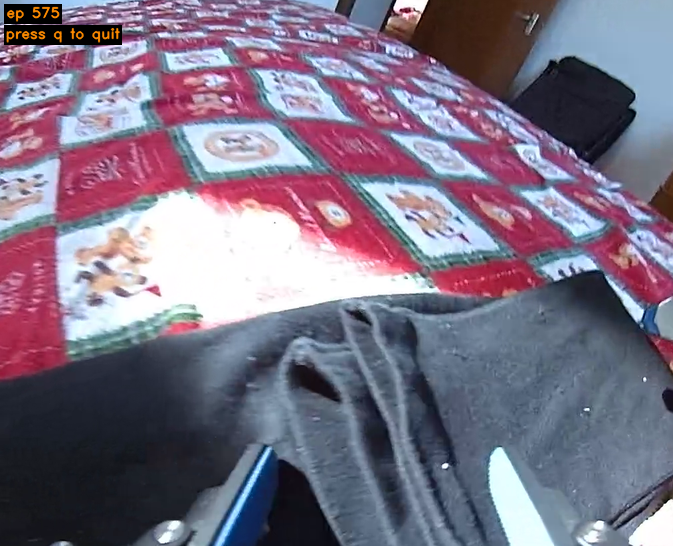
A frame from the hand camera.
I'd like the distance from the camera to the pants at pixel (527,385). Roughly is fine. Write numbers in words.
Fifteen centimetres.
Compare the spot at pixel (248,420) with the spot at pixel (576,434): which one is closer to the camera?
The spot at pixel (248,420).
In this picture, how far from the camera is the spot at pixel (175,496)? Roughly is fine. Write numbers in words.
Ten centimetres.
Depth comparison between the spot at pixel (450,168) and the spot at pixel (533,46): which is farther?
The spot at pixel (533,46).
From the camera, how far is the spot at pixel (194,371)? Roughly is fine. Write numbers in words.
Twelve centimetres.
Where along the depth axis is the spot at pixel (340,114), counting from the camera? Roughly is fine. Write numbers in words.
Thirty-nine centimetres.
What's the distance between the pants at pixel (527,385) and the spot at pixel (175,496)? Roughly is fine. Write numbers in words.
Fourteen centimetres.
